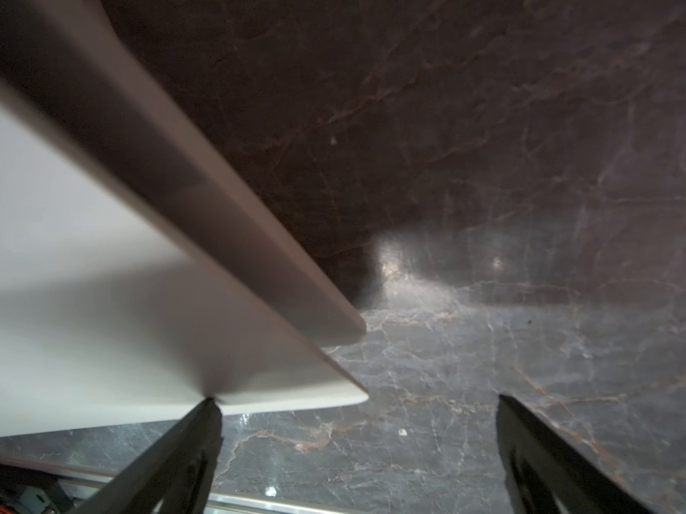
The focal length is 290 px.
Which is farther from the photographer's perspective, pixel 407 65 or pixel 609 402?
pixel 609 402

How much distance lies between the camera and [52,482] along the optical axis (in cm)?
26.8

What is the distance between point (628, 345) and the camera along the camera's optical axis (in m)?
0.117

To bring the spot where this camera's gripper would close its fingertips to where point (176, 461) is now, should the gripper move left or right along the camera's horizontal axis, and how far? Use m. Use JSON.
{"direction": "left", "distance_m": 0.047}

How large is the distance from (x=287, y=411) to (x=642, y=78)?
0.681 feet

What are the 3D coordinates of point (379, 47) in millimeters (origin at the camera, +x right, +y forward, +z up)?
(12, 95, 65)

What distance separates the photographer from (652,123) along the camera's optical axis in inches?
3.44

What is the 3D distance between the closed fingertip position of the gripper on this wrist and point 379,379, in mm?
58

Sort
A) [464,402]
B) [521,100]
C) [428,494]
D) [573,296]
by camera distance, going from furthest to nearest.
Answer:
[428,494] → [464,402] → [573,296] → [521,100]

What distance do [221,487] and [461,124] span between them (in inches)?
10.91

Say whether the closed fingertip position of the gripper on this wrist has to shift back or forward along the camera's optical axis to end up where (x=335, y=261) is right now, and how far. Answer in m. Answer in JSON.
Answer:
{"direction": "forward", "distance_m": 0.034}

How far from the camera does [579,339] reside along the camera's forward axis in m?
0.120

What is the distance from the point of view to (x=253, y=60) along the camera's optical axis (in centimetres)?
10.5

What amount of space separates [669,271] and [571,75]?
78 mm

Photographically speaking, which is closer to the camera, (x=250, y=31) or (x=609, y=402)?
(x=250, y=31)

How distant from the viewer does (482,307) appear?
123 millimetres

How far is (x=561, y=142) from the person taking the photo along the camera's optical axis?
9.4 centimetres

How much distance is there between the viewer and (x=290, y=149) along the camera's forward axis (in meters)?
0.114

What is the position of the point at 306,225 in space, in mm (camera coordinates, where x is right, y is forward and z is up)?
(-16, 126, 13)

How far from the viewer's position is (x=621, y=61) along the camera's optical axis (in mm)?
83

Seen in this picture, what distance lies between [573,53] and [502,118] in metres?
0.024

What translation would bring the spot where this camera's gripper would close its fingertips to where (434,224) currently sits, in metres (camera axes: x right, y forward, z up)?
(0.032, 0.018, 0.062)

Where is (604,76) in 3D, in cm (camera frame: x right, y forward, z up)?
(8.1, 8.5, 5.2)

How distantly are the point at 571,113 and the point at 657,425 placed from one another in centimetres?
14.1

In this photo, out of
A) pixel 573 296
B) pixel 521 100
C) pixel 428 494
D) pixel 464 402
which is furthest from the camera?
pixel 428 494

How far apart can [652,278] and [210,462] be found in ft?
0.548

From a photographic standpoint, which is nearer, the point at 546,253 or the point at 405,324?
the point at 546,253
